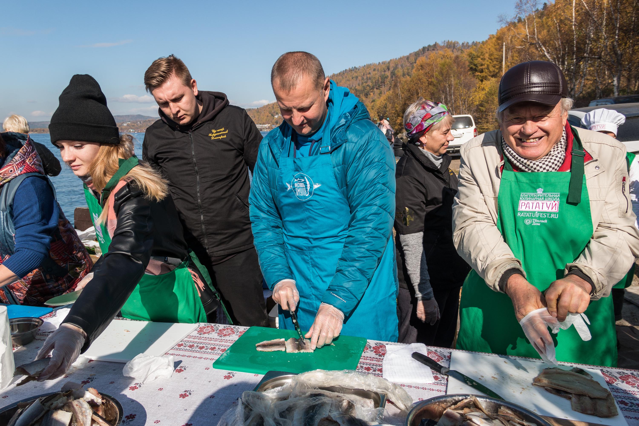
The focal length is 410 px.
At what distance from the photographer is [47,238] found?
2.42m

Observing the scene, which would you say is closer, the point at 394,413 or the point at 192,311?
the point at 394,413

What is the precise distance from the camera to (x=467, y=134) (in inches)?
670

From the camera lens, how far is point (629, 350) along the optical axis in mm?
3406

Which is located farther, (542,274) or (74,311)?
(542,274)

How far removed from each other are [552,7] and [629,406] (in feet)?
125

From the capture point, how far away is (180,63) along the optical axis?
3.04 meters

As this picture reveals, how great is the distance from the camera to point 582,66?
2881cm

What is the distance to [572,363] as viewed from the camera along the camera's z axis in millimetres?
1509

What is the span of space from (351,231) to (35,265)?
1.82m

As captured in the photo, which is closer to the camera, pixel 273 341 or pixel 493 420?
pixel 493 420

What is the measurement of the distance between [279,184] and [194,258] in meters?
0.83

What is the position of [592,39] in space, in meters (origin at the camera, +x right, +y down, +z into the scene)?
(17.25, -10.97, 25.77)

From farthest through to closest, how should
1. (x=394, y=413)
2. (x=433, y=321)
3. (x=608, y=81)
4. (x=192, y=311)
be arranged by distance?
(x=608, y=81)
(x=433, y=321)
(x=192, y=311)
(x=394, y=413)

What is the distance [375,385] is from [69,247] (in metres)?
2.40

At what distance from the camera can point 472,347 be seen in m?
1.96

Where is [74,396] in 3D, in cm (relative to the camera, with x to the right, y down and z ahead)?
(-72, 54, 120)

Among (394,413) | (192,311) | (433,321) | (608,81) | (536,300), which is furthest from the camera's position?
(608,81)

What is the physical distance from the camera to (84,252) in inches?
116

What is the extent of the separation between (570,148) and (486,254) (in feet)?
1.84

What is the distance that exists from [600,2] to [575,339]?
104 feet

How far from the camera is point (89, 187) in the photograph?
204 cm

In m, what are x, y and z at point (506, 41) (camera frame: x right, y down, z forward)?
(22.63, -20.77, 49.41)
